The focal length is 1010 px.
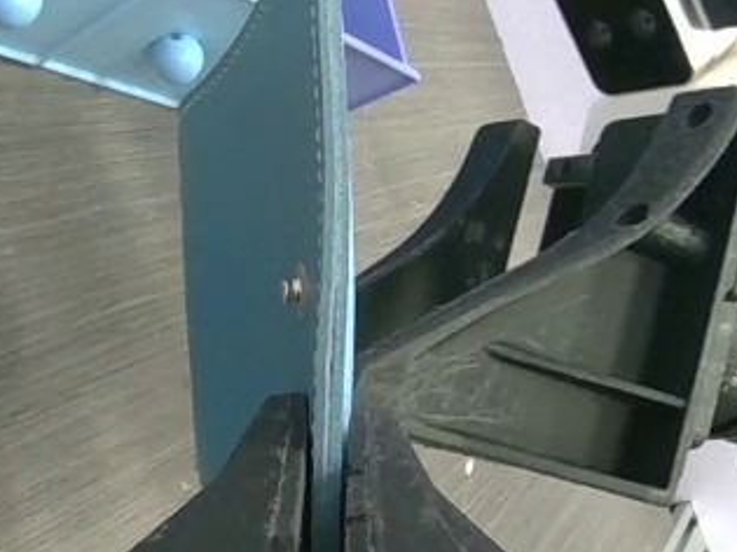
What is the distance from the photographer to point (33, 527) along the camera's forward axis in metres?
0.297

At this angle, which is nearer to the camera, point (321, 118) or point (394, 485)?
point (394, 485)

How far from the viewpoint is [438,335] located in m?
0.215

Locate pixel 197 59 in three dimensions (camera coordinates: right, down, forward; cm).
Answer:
(-6.2, -7.9, 36.7)

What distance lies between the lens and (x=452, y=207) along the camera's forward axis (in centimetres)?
30.6

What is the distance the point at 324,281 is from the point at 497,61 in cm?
67.4

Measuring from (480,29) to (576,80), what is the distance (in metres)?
0.087

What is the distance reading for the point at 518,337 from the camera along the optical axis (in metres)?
0.225

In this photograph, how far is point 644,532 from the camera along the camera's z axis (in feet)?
2.380

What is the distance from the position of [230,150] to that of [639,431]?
129 millimetres

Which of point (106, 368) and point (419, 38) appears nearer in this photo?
point (106, 368)

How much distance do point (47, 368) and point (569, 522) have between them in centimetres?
39.4

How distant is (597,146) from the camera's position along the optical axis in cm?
29.5

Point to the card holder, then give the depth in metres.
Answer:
(265,228), 0.147 metres

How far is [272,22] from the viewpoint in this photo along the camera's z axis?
0.149 m

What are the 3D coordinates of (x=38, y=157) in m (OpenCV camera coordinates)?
(-0.113, -0.041, 0.345)

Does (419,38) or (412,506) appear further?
(419,38)

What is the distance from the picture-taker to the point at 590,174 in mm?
293
